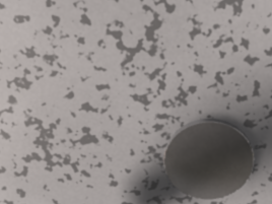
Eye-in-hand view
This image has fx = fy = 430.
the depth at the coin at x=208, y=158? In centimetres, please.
10.4 cm
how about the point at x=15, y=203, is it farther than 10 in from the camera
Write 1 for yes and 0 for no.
0
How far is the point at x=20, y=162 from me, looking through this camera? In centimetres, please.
11.3 cm
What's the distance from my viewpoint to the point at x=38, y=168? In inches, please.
4.5 in
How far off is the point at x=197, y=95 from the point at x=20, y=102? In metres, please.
0.042 m
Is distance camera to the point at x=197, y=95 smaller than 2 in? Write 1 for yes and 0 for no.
0
